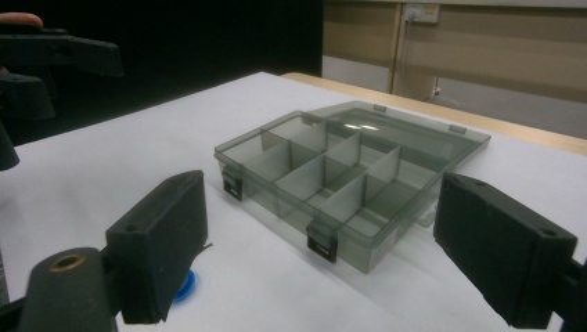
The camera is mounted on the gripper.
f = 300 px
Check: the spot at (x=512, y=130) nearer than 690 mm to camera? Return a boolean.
true
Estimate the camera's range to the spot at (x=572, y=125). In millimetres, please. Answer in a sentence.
Looking through the camera, the spot at (x=572, y=125) is about 1168 mm away.
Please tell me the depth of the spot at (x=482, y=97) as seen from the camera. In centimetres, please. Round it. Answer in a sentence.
The spot at (x=482, y=97) sits 186 cm from the camera.
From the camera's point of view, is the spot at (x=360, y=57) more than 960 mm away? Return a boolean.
true
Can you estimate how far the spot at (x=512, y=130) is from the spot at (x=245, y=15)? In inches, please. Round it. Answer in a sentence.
The segment joining the spot at (x=245, y=15) and the spot at (x=512, y=130) has a length of 40 in.
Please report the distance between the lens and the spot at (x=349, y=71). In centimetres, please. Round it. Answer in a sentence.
From where the picture was taken, the spot at (x=349, y=71) is about 217 cm away.
